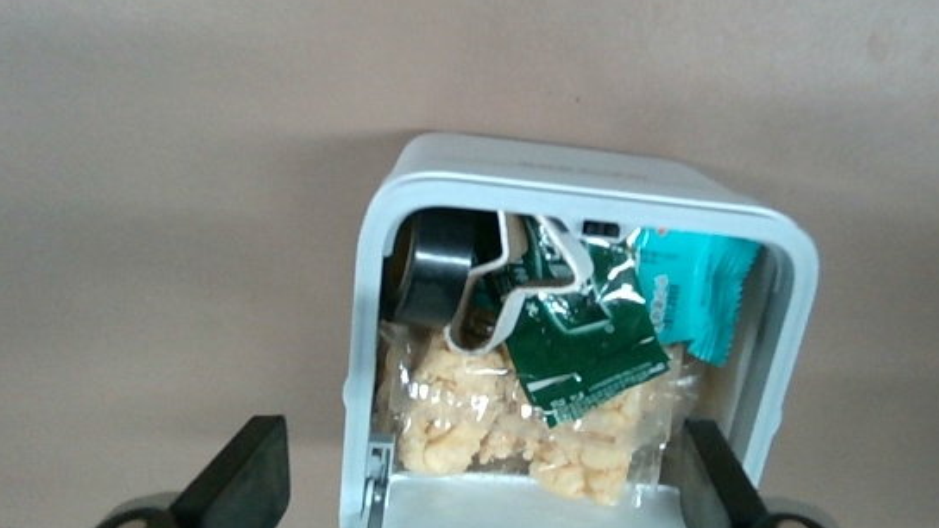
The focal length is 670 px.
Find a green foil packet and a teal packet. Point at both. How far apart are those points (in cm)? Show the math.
Green foil packet: pixel (580, 351), depth ≈ 23.6 cm
Teal packet: pixel (701, 290), depth ≈ 23.7 cm
Gap in the image plane ≈ 4.8 cm
Depth gap = 23.7 - 23.6 = 0.1 cm
Straight-line distance = √(gap in the image plane² + depth gap²) = √(4.8² + 0.1²) = 4.8 cm
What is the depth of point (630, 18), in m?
0.309
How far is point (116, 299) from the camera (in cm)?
32.4
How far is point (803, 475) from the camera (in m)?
0.388
